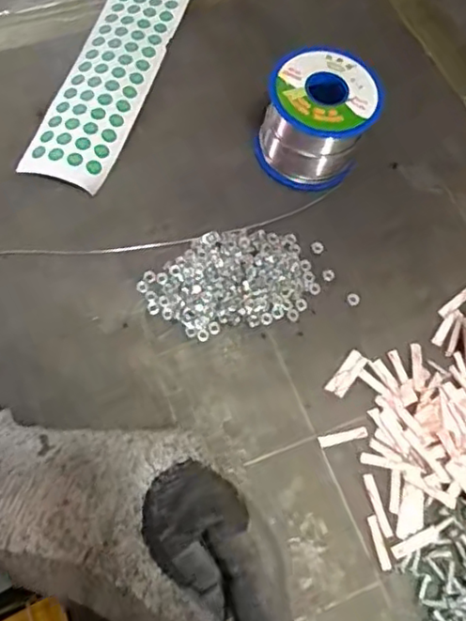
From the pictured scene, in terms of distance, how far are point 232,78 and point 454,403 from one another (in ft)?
0.818

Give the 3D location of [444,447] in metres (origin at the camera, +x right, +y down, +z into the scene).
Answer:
(0.104, 0.063, 0.336)

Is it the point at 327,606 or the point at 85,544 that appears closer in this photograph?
the point at 85,544

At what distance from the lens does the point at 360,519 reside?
33.1cm

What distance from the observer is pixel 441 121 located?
413 mm

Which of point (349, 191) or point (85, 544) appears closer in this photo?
point (85, 544)

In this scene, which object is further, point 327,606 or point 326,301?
point 326,301

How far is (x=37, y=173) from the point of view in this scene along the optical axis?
1.181 feet

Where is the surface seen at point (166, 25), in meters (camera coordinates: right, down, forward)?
(-0.049, -0.211, 0.409)

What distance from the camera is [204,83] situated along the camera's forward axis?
1.332ft

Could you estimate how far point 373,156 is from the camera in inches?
15.70

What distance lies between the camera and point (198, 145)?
1.272ft

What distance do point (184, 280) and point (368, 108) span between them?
0.477 ft

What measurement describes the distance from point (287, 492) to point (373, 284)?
12.7 cm

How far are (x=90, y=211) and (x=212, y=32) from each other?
17.4 cm

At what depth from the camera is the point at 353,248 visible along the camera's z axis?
0.378 meters

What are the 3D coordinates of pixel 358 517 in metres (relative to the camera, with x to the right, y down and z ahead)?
(0.059, 0.095, 0.331)

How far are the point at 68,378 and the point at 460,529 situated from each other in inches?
8.23

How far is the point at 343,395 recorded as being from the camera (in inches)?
13.61

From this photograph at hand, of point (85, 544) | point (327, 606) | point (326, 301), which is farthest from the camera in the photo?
point (326, 301)

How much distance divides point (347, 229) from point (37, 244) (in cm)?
19.1

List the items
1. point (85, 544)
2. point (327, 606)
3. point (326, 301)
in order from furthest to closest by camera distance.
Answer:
point (326, 301) > point (327, 606) > point (85, 544)

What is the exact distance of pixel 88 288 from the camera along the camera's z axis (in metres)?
0.347
